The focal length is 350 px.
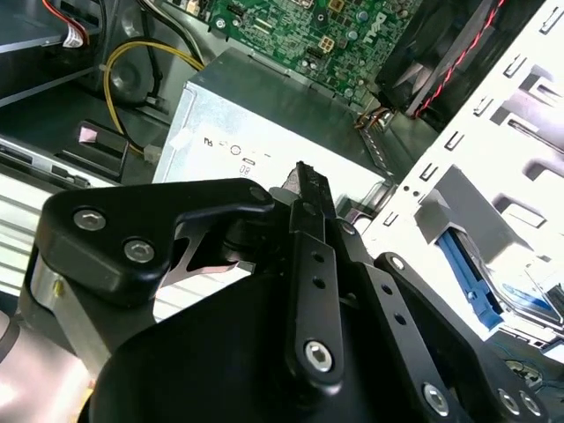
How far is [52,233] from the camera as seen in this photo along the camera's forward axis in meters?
0.072

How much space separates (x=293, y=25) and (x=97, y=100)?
197 millimetres

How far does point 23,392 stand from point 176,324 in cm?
43.6

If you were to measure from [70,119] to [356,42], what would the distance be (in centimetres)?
25.1

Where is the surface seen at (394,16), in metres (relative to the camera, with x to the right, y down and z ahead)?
(0.096, -0.163, 0.294)

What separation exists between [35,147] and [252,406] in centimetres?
22.6

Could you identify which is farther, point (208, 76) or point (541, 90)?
point (541, 90)

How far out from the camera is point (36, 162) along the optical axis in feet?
0.704

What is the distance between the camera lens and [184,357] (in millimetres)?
63

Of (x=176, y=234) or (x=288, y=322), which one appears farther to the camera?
(x=176, y=234)

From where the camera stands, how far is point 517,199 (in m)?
0.390

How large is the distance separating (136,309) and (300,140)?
154mm

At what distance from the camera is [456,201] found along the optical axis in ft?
1.144

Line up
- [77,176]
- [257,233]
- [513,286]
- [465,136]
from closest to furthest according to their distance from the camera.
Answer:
[257,233], [465,136], [77,176], [513,286]

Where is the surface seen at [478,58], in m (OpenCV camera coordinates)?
(0.101, -0.077, 0.178)

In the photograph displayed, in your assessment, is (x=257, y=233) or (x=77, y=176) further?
(x=77, y=176)

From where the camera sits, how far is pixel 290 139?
0.210 m

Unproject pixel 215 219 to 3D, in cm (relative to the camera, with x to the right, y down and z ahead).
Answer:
(-1.9, 0.3, 10.3)

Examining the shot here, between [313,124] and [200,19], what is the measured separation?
0.497ft

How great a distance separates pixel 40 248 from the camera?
0.249 ft

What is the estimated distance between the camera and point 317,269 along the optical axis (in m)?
0.091

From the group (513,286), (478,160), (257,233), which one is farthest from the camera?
(478,160)

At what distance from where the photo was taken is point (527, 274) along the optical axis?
36.5cm
